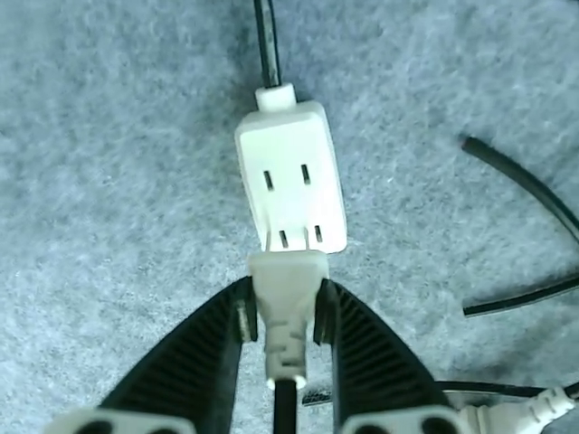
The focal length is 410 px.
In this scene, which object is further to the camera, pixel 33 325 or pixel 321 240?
pixel 33 325

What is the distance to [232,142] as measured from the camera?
14.3 cm

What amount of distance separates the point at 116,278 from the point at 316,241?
9.5 cm

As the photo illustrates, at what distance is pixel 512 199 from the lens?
5.53 inches

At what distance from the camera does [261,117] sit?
0.413 ft

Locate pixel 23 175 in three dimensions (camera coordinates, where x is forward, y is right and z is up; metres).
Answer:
(0.160, -0.109, 0.016)

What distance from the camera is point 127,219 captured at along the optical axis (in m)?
0.16

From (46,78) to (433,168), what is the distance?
0.449 feet

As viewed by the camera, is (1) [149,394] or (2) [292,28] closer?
(1) [149,394]

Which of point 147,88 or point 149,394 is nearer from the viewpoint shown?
point 149,394

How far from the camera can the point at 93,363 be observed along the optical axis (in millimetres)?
201

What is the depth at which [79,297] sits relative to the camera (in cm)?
18.4

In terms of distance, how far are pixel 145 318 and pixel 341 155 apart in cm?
11.6

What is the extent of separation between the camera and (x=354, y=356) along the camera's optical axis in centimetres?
9.5

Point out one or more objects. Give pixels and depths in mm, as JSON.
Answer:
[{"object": "white two-prong plug", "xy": [287, 330], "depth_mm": 114}, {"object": "white outlet block", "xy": [289, 181], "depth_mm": 129}]

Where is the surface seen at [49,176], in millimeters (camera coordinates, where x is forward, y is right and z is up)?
(158, -97, 16)

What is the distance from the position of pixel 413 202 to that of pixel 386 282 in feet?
0.12

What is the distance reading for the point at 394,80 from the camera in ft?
0.42
